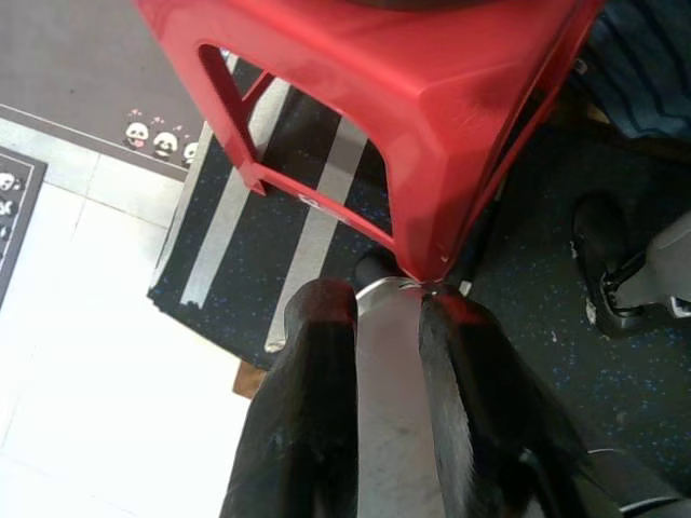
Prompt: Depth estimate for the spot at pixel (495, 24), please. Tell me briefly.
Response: Maybe 20.9 cm.

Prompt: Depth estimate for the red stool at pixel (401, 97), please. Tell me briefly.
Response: Maybe 22.3 cm.

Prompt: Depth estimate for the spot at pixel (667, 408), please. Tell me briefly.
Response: Maybe 62.6 cm.

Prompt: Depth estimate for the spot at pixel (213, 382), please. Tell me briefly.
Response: Maybe 73.7 cm.

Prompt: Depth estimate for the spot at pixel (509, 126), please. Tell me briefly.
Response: Maybe 26.6 cm.

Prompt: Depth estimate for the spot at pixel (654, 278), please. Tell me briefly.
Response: Maybe 48.3 cm.

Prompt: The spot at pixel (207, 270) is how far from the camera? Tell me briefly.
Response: Around 69.2 cm.

